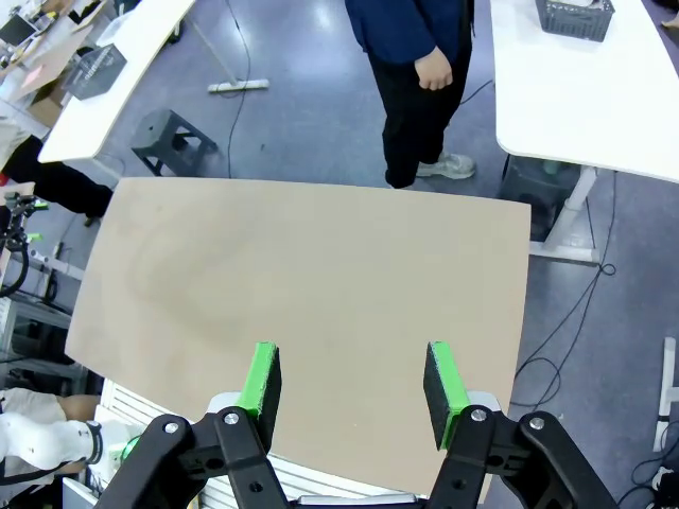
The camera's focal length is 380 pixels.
### Could you estimate how far the surface at (634, 97) is from the camera in cm?
That's 73.8 cm.

### Is the surface at (175, 268) at a shallower depth than the surface at (83, 100)?
Yes.

### How far is the surface at (39, 362) from me, looking through this camera in cm?
157.4 cm, roughly.

### Estimate how far from the lens the surface at (145, 225) is. Give it in cm.
It's roughly 100.2 cm from the lens.

### Is the distance from the camera to the surface at (63, 231) smaller than the distance from the camera to the surface at (428, 74)?
No.

